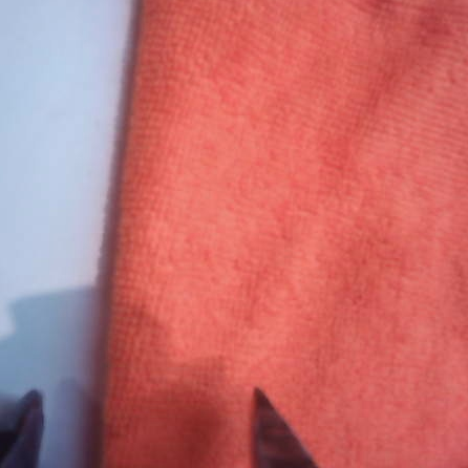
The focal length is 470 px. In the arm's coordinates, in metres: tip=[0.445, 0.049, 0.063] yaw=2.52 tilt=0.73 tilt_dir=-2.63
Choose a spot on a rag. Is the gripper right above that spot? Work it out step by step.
Rag: at (321, 226)
Going straight down, the gripper lands at: (130, 394)
Error right in the picture: about 0.049 m
Error up in the picture: about 0.041 m
Picture right, in the arm's axes = (cos(yaw), sin(yaw)) = (cos(2.52), sin(2.52)) = (-0.813, 0.582)
Picture up, in the arm's axes = (-sin(yaw), cos(yaw)) = (-0.582, -0.813)
Move = error right * picture right + error up * picture up = 0.049 * (-0.813, 0.582) + 0.041 * (-0.582, -0.813) = (-0.064, -0.005) m
Target = tip + move = (0.445, 0.049) + (-0.064, -0.005) = (0.381, 0.044) m
Distance to move = sqrt((-0.064)^2 + (-0.005)^2) = 0.064 m
Lined up (within 0.02 m)? 0.064 >= 0.02, so no
